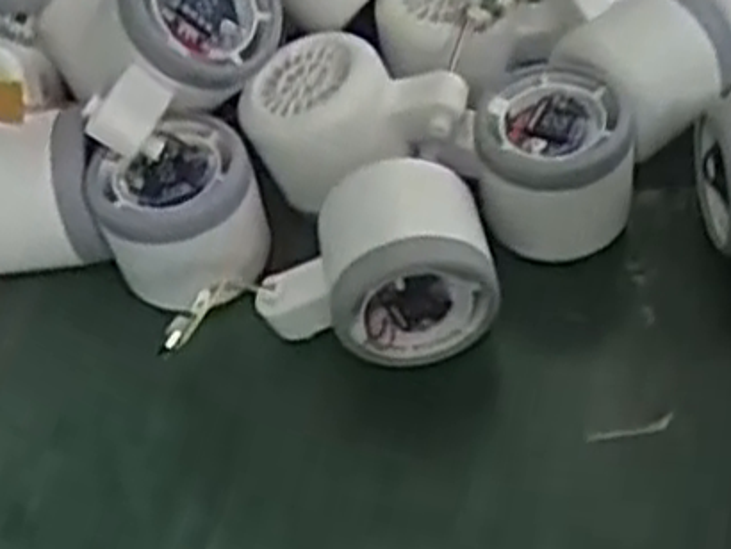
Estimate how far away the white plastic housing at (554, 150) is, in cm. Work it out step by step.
Edges: (550, 62), (550, 263)
Actual size ≈ 7.7 cm
Size in the image = 263 - 62 = 201 px
Focal length ≈ 1220 px
Distance = focal length × actual size / size in the image = 1220 × 7.7 / 201 = 46.7 cm
